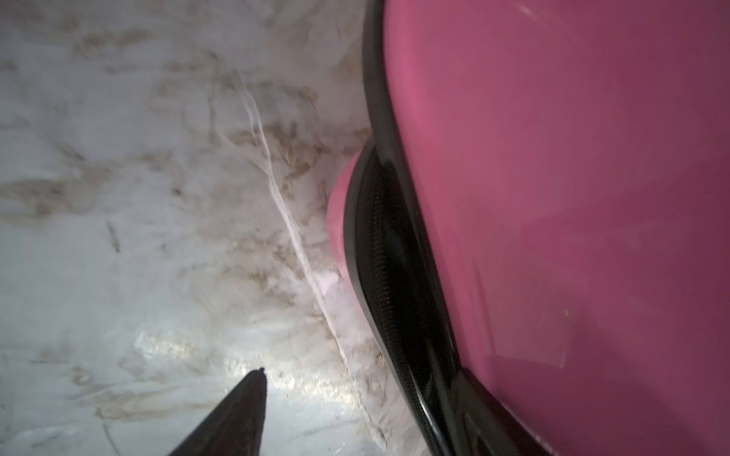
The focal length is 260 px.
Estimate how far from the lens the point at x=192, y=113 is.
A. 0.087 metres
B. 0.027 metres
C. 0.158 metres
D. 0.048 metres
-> C.
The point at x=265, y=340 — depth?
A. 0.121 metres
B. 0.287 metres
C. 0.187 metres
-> C.
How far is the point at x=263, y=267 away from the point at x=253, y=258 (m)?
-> 0.009 metres
